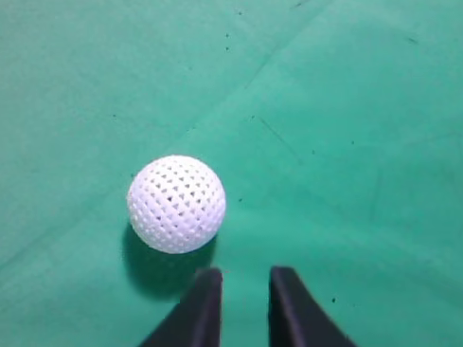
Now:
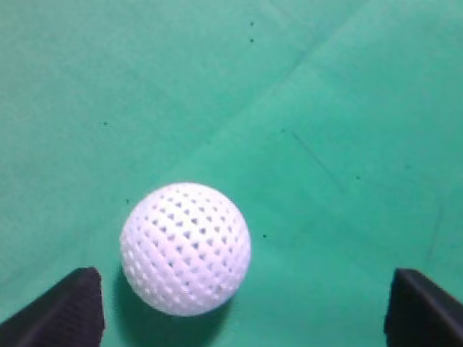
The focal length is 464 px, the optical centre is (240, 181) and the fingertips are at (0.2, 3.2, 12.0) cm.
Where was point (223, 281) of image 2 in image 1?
[203, 223]
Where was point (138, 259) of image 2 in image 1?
[140, 208]
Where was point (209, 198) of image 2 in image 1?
[193, 165]
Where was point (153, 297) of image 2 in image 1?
[151, 235]
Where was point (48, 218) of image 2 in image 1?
[72, 188]
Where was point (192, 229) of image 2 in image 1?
[180, 185]
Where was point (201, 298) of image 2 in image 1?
[186, 235]
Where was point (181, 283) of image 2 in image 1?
[172, 223]
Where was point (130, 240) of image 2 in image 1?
[134, 195]
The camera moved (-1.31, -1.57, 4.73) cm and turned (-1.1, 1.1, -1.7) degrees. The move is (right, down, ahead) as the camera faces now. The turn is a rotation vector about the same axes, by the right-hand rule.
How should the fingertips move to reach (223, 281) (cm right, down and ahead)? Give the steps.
Match in image 1: (203, 223)
Lens distortion: small
Without the rotation = (203, 223) rotated by (1.1, -1.1, 1.7) degrees = (193, 213)
Parallax in y = 213 - 281 = -68 px
Pixels from centre = 213 - 181 = 32 px
Depth = (focal length × move down - pixels from centre × move ahead) / parallax = (464 × (-1.57) - 32 × 4.73) / (-68) = (-728.48 - 151.36) / (-68) = -879.84 / (-68) = 12.9 cm
Right of the camera = (x - centre x) × depth / focal length = (223 - 240) × 12.9 / 464 = -0.5 cm
Down from the camera = (y - centre y) × depth / focal length = (281 - 181) × 12.9 / 464 = 2.8 cm
Offset = (right, down, depth) - fingertips = (-0.5, 2.8, 12.9) - (0.2, 3.2, 12.0) = (-0.7, -0.4, 0.9) cm
Is that point where the fingertips would close? maybe
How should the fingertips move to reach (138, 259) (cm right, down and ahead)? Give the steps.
Match in image 1: (140, 208)
Lens distortion: small
Without the rotation = (140, 208) rotated by (1.1, -1.1, 1.7) degrees = (130, 196)
Parallax in y = 196 - 259 = -63 px
Pixels from centre = 196 - 181 = 15 px
Depth = (focal length × move down - pixels from centre × move ahead) / parallax = (464 × (-1.57) - 15 × 4.73) / (-63) = (-728.48 - 70.95) / (-63) = -799.43 / (-63) = 12.7 cm
Right of the camera = (x - centre x) × depth / focal length = (138 - 240) × 12.7 / 464 = -2.8 cm
Down from the camera = (y - centre y) × depth / focal length = (259 - 181) × 12.7 / 464 = 2.1 cm
Offset = (right, down, depth) - fingertips = (-2.8, 2.1, 12.7) - (0.2, 3.2, 12.0) = (-3.0, -1.1, 0.7) cm
Is that point where the fingertips would close? maybe
